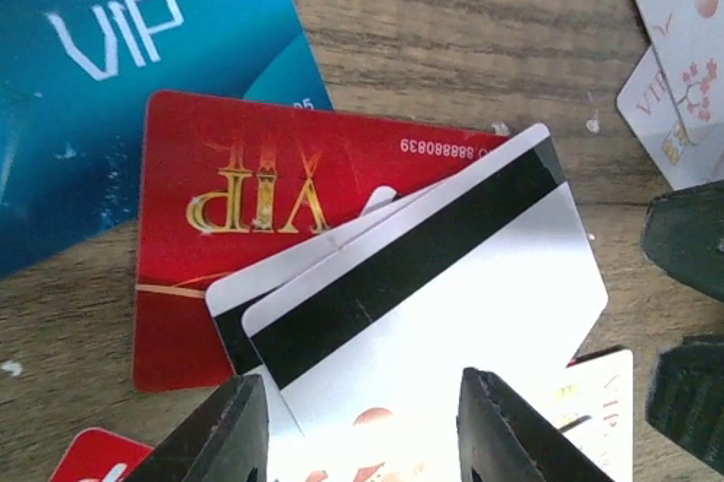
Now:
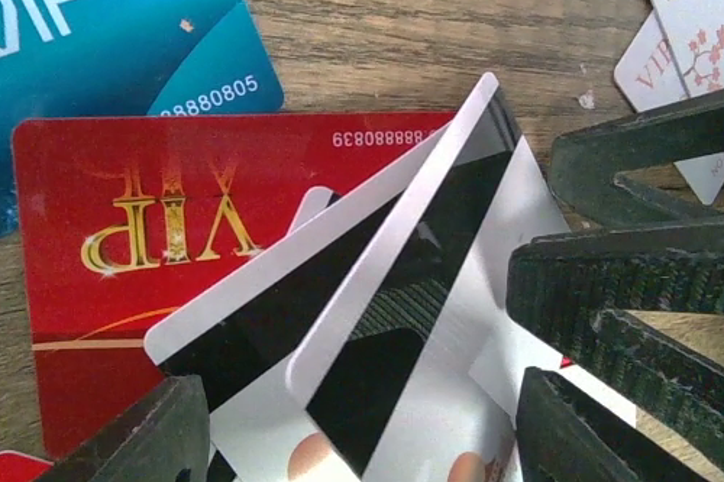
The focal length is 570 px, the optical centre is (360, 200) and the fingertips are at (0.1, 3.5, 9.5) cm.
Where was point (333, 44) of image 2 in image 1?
[377, 71]
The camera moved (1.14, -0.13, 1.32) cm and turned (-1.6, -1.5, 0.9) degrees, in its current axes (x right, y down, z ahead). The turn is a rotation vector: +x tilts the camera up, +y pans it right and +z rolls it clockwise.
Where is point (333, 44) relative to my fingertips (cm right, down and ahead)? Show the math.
In image 1: (377, 71)
Lens distortion: small
With the camera's turn undone = (377, 71) rotated by (1.6, 1.5, -0.9) degrees = (390, 54)
Shift in x = 390 − 333 = 57 px
Pixels from centre = 390 − 360 = 30 px
Depth = (focal length × move right − pixels from centre × move ahead) ÷ shift = (570 × 1.14 − 30 × 1.32) ÷ 57 = (649.8 − 39.6) ÷ 57 = 610.2 ÷ 57 = 10.7 cm
Right of the camera = (x − centre x) × depth ÷ focal length = (333 − 360) × 10.7 ÷ 570 = -0.5 cm
Down from the camera = (y − centre y) × depth ÷ focal length = (44 − 200) × 10.7 ÷ 570 = -2.9 cm
Offset = (right, down, depth) − fingertips = (-0.5, -2.9, 10.7) − (0.1, 3.5, 9.5) = (-0.6, -6.4, 1.2) cm
Between the fingers? no
